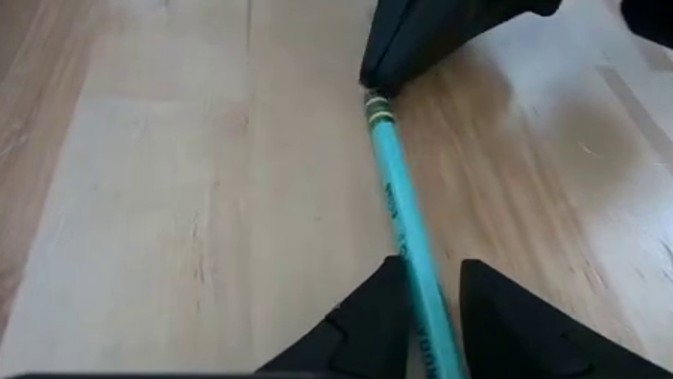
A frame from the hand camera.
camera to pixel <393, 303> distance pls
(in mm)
83 millimeters

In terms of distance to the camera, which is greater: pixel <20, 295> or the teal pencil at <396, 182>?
The teal pencil at <396, 182>

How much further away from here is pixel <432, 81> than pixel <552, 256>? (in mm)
36 millimeters

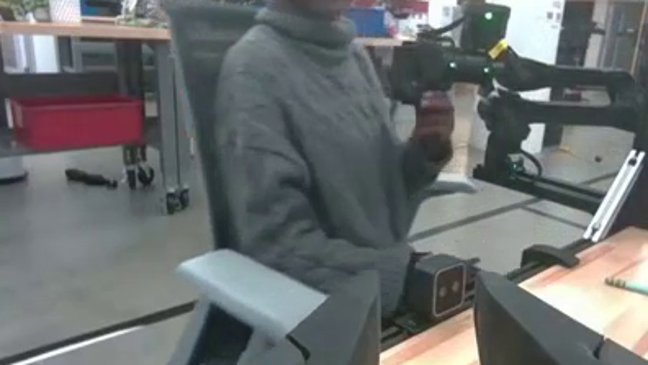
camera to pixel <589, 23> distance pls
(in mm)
3750 millimeters

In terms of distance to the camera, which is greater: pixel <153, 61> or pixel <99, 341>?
Pixel <153, 61>

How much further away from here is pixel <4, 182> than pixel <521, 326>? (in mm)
3469 millimeters

